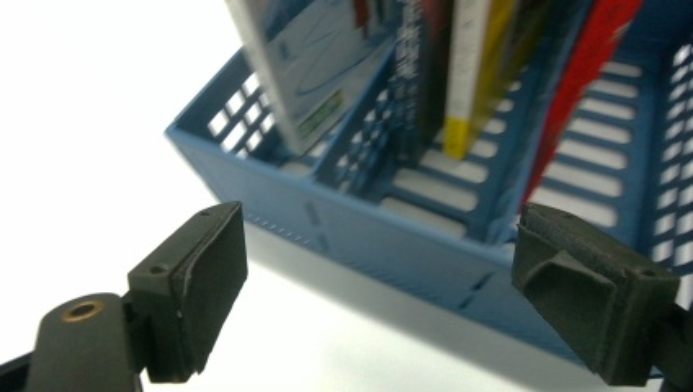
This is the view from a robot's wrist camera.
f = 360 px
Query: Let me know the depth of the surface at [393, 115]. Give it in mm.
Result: Looks like 224mm.
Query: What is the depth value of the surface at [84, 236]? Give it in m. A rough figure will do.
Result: I'd estimate 0.26m.
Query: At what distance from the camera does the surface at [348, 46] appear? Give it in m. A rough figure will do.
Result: Roughly 0.25m.
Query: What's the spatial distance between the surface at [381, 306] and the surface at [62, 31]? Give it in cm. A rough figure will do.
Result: About 46cm.
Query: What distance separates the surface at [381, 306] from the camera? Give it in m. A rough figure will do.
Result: It's 0.21m away.
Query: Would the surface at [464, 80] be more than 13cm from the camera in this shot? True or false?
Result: True
